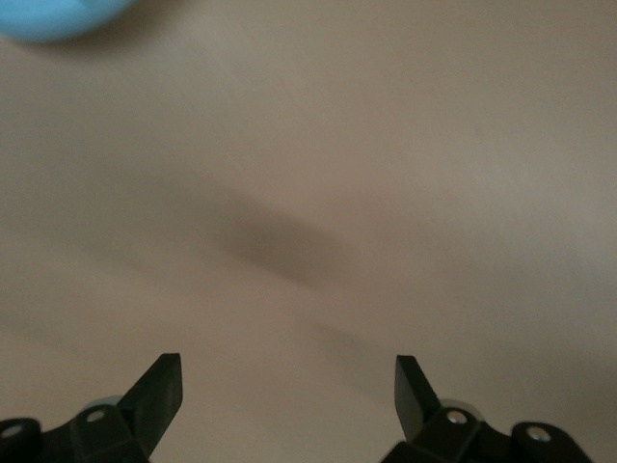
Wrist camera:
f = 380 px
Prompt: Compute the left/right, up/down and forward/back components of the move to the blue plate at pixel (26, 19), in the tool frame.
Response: The fingertips will meet the blue plate at pixel (26, 19) after a gripper-frame move of 13.9 centimetres left, 17.2 centimetres up and 4.5 centimetres forward.

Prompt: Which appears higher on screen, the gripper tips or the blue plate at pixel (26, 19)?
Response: In the frame, the blue plate at pixel (26, 19) appears higher than the gripper tips.

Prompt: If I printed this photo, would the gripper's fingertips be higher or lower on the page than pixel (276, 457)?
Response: The gripper's fingertips are higher in the photo.

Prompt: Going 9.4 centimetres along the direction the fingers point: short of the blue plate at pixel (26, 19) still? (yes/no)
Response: no

